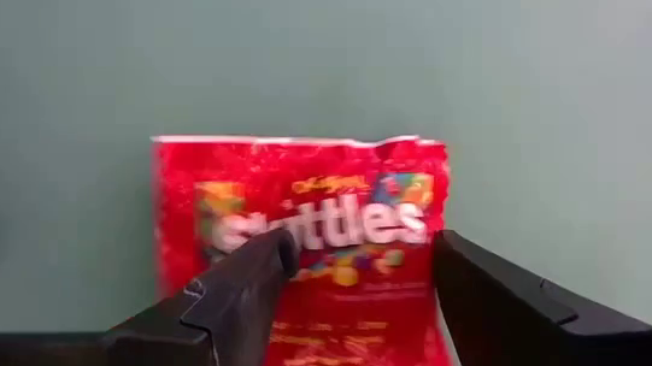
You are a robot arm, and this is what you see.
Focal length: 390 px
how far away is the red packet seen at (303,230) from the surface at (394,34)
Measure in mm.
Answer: 64
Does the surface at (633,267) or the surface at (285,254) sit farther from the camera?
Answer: surface at (633,267)
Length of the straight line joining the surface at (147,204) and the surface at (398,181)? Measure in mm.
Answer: 60
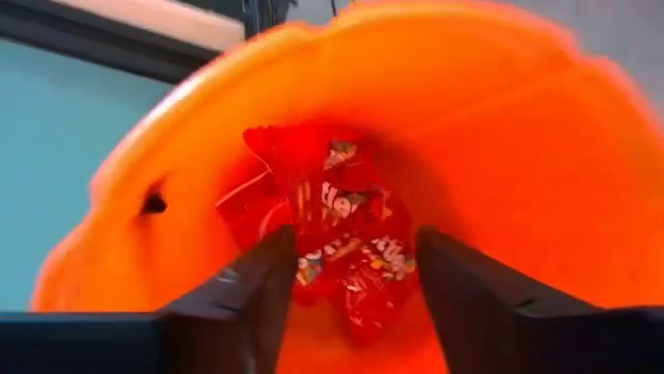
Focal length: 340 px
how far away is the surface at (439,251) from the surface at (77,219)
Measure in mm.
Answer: 186
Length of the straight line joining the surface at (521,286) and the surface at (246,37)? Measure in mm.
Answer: 183
